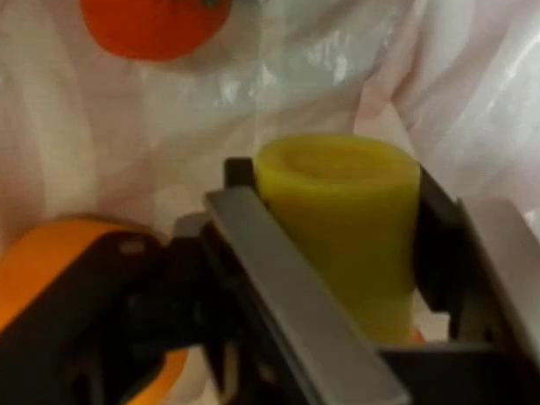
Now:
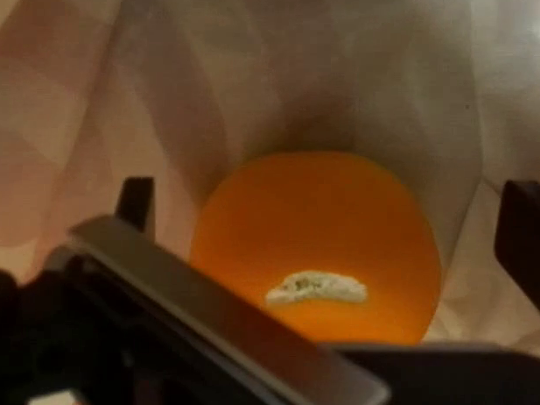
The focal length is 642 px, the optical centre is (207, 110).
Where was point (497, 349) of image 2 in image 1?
on the gripper
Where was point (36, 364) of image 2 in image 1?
on the gripper
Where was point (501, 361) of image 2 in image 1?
on the gripper
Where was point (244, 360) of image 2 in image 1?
on the gripper
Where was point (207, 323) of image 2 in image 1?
on the gripper
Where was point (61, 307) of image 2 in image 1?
on the gripper
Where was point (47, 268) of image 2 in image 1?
on the gripper
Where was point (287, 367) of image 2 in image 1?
on the gripper
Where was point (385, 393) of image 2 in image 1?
on the gripper
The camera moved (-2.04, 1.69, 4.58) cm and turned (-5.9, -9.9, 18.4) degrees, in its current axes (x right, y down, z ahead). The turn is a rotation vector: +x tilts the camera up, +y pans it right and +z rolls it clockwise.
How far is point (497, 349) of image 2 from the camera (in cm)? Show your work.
Match in image 1: it moves with the camera, so can't triangulate
Depth by eye ~ 9.7 cm
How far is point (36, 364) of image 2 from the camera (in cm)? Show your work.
Match in image 1: it moves with the camera, so can't triangulate
Depth by eye ~ 10.9 cm
